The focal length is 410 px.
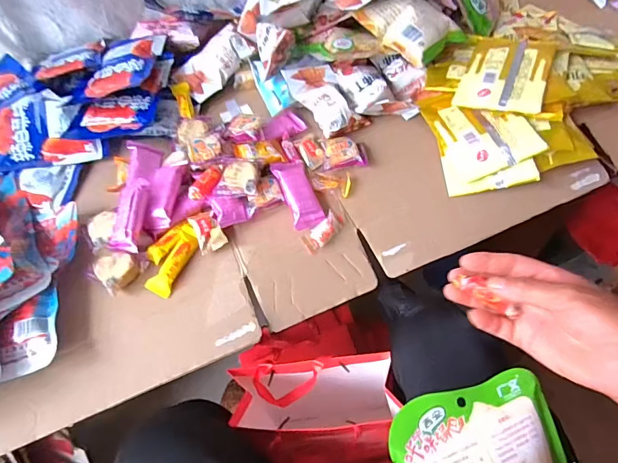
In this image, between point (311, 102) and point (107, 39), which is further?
point (107, 39)

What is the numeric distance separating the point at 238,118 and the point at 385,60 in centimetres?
22.9

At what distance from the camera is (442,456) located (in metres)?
0.296

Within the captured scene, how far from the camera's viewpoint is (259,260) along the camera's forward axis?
1.547 feet

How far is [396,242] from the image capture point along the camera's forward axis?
1.560ft

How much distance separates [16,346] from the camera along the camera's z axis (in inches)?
16.44

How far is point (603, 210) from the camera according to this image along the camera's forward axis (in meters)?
0.792

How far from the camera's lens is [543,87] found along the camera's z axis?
19.52 inches

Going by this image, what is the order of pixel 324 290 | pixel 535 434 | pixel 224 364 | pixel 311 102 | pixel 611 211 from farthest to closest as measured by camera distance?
pixel 611 211
pixel 224 364
pixel 311 102
pixel 324 290
pixel 535 434

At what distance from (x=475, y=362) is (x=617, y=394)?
14.6 cm

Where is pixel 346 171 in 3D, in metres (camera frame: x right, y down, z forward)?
(0.048, -0.077, 0.520)

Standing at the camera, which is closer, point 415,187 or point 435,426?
point 435,426

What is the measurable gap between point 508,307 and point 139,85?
532 millimetres

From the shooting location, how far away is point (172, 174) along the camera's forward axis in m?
0.497

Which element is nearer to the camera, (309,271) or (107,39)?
(309,271)

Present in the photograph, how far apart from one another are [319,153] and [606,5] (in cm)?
58.2

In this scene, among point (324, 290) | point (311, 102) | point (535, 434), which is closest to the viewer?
point (535, 434)

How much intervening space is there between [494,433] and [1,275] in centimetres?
47.4

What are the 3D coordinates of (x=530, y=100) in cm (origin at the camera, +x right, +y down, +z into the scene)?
(27.2, -16.0, 48.9)

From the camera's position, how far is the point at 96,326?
44.3cm

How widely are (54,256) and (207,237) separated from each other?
175 millimetres

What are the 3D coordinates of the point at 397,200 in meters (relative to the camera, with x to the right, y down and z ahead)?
(0.111, -0.039, 0.504)

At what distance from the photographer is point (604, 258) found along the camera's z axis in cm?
80.3
